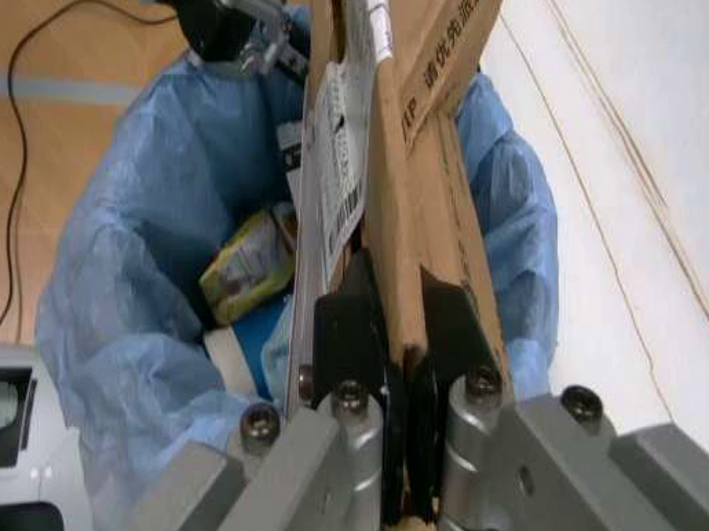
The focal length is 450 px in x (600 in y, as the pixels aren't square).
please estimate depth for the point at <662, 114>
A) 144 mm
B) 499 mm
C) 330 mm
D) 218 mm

B

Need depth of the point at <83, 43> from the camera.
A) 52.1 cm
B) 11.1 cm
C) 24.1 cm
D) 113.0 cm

D

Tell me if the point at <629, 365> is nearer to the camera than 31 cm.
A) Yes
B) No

B

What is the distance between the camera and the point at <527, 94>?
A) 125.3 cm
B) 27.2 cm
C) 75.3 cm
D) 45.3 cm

D

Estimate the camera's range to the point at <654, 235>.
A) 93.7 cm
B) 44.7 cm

B

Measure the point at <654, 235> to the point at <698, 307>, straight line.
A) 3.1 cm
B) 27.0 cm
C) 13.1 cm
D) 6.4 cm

D

